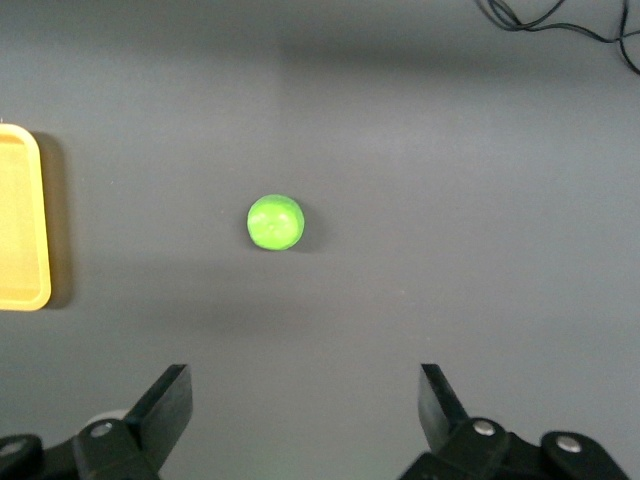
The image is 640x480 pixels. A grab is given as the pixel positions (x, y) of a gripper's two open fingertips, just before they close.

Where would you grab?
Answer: [[252, 198], [300, 244]]

